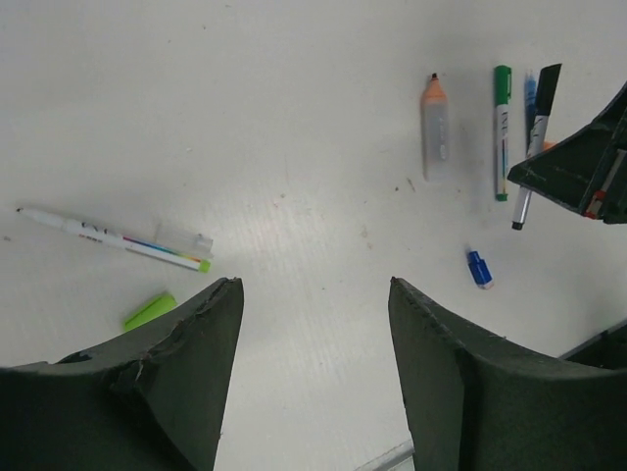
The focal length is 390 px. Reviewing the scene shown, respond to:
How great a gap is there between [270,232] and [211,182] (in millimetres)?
62

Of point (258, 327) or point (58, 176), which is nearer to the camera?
point (58, 176)

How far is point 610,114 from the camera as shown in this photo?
26.0 cm

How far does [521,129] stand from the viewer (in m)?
0.412

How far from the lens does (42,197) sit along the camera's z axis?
261 mm

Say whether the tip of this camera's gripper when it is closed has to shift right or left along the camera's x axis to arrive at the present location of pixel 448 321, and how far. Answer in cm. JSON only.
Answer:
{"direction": "right", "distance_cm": 3.4}

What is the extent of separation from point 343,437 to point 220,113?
295mm

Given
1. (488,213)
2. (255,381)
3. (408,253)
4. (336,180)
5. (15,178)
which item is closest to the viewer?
(15,178)

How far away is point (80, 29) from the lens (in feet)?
0.887

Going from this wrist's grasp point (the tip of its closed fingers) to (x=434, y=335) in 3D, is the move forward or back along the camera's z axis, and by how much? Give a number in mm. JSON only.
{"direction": "back", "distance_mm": 60}

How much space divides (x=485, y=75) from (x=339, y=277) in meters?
0.262

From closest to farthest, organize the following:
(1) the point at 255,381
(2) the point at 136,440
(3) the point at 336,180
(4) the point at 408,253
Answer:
(2) the point at 136,440 → (1) the point at 255,381 → (3) the point at 336,180 → (4) the point at 408,253

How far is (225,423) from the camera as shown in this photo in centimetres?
30.4

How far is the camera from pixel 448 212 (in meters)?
0.378

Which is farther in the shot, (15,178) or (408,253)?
(408,253)

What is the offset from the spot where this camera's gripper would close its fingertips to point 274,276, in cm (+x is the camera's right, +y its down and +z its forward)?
(-3.2, 1.2, 16.9)

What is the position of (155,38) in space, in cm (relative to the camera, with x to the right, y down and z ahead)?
(-12.0, -15.1, 28.7)

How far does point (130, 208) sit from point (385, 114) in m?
0.233

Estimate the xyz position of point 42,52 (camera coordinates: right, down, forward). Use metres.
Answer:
(-0.187, -0.129, 0.262)

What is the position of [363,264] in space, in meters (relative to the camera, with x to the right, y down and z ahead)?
(0.045, 0.022, 0.346)

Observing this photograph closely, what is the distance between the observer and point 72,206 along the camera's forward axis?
0.877ft

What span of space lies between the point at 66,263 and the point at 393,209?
267mm

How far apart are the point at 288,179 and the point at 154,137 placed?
0.108m

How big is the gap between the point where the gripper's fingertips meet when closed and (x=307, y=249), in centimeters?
17.9

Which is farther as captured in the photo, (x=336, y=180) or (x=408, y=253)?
(x=408, y=253)

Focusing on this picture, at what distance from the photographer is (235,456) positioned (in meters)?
0.306

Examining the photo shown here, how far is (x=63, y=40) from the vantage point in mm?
267
